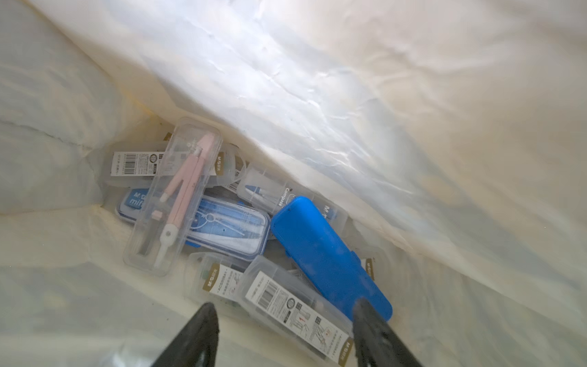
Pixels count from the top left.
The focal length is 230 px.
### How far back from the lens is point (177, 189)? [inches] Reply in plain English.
Its depth is about 8 in.

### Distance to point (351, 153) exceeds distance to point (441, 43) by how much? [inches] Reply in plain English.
By about 3 in.

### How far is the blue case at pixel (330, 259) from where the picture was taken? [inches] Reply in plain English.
The depth is 8 in.

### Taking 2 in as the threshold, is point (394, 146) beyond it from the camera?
Yes.

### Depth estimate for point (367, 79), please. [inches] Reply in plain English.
Point (367, 79) sits about 3 in away.

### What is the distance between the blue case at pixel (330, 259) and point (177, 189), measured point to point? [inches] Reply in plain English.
Around 6 in.

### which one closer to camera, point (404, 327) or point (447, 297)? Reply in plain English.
The closer one is point (447, 297).

